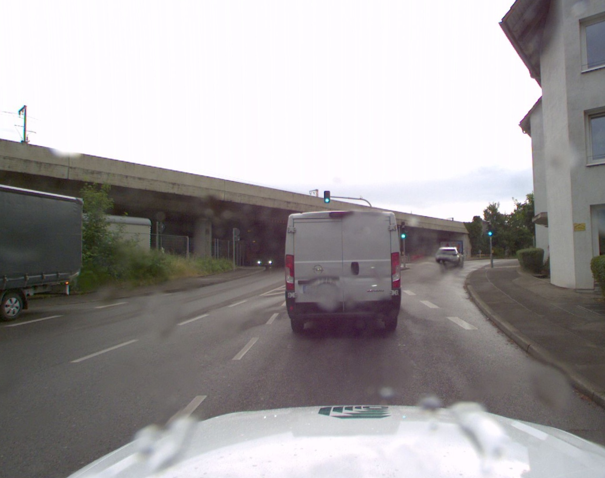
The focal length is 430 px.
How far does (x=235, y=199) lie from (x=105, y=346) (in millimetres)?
30067

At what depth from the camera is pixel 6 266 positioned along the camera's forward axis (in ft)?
36.3

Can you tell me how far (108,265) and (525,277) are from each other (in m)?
17.6

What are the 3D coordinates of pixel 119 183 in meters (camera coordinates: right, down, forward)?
(-12.16, -3.69, 30.54)

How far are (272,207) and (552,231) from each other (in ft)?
93.2

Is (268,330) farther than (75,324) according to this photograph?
No

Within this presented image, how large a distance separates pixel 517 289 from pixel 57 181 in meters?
28.4

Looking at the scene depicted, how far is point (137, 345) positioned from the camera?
747 cm

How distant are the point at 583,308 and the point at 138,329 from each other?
9.28 m

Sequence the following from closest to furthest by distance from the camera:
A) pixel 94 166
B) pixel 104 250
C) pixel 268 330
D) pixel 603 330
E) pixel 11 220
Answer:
pixel 603 330
pixel 268 330
pixel 11 220
pixel 104 250
pixel 94 166

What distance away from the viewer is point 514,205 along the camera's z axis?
31.5 meters

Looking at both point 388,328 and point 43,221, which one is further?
point 43,221

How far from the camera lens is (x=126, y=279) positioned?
63.5 feet

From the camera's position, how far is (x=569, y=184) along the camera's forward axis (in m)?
11.9

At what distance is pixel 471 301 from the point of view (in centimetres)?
1158

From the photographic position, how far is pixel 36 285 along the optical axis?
12695 mm

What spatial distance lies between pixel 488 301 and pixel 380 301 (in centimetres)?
481

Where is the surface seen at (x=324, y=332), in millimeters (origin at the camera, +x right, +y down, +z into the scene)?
(420, 1589, 7288)

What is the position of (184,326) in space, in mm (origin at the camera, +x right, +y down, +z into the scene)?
(-2346, 1781, 9045)

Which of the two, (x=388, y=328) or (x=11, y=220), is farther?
(x=11, y=220)

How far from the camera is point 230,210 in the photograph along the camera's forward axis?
39.7 m

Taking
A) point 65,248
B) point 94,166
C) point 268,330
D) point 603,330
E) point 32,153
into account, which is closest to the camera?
point 603,330

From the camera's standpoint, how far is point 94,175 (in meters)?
29.4
